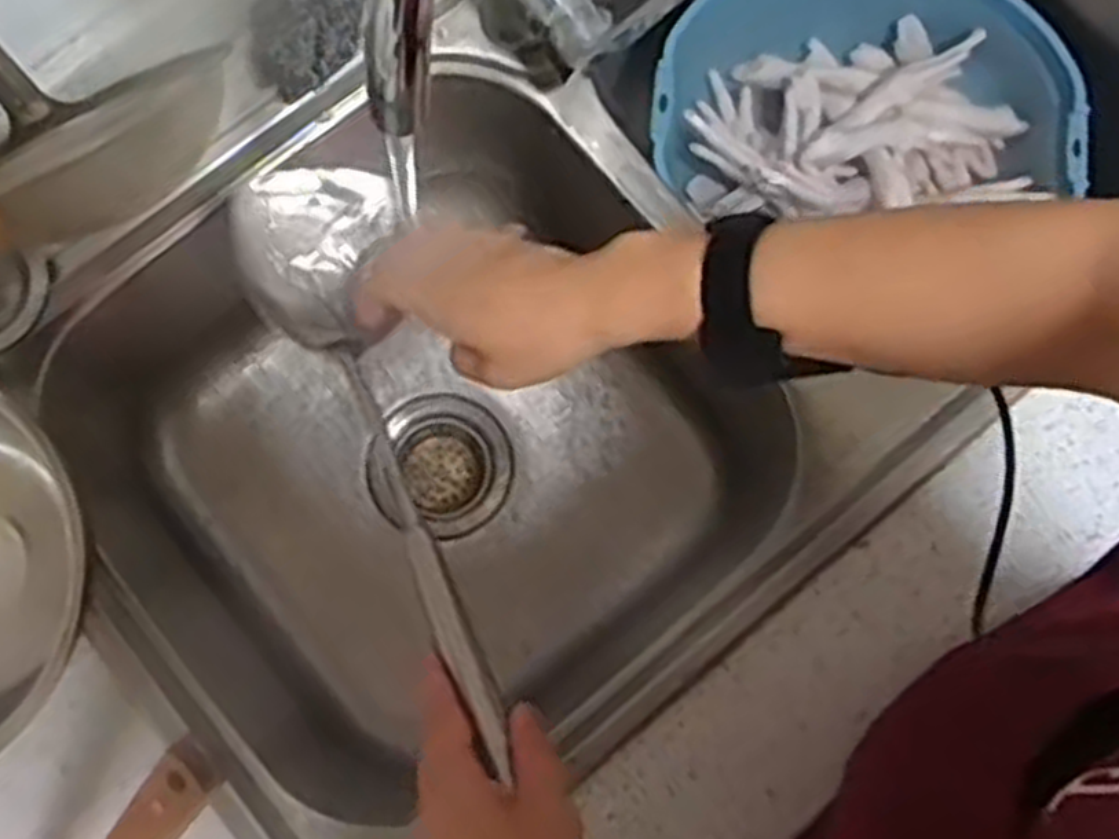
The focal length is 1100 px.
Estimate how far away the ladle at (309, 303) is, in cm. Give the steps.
Edge pixels: (355, 168), (493, 780)
Physical size ≈ 29.7 cm
Size in pixels = √((493 − 355)² + (780 − 168)²) = 627 px
Distance from the camera = focal length × physical size ÷ size in pixels = 1100 × 29.7 ÷ 627 = 52.1 cm
